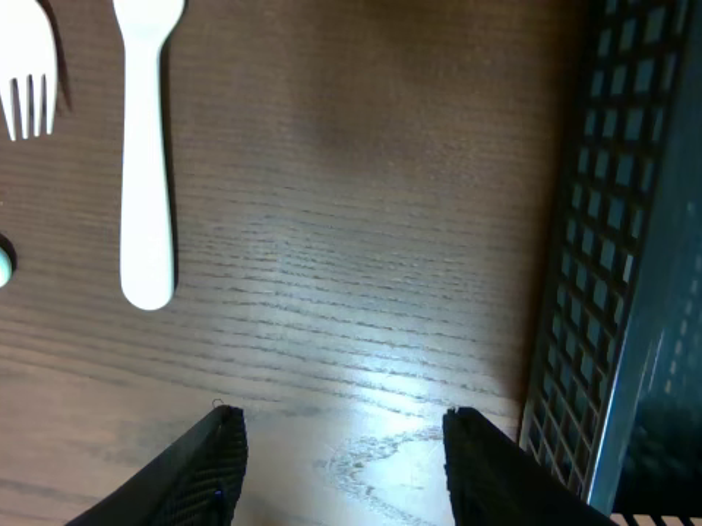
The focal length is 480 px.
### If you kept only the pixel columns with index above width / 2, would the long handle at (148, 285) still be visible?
no

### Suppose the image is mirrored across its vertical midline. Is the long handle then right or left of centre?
right

